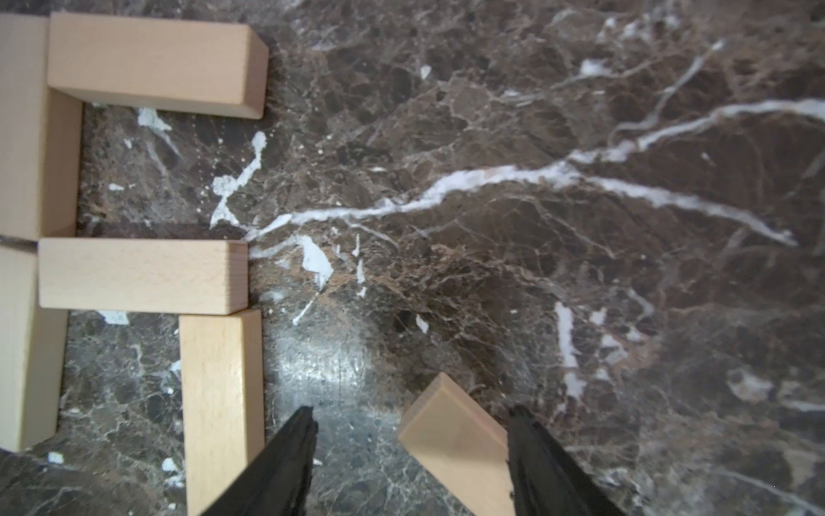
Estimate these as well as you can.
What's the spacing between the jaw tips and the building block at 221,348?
approx 8.6 centimetres
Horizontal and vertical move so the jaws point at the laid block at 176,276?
That's 10.0 centimetres left and 2.7 centimetres up.
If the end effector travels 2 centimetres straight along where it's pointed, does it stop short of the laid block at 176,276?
Yes
